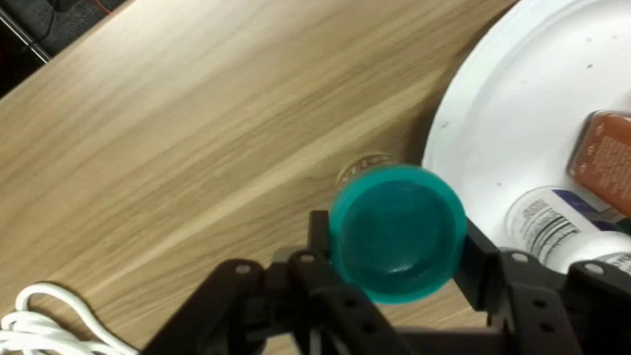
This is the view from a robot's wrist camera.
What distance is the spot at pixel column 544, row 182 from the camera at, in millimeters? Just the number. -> 258
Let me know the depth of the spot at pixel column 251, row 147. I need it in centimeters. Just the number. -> 25.0
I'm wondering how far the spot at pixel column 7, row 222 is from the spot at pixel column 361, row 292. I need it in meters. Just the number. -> 0.273
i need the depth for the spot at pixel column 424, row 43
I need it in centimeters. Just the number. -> 22.6
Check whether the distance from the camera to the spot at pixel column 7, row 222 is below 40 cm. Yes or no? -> yes
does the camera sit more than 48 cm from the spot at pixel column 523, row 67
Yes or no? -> no
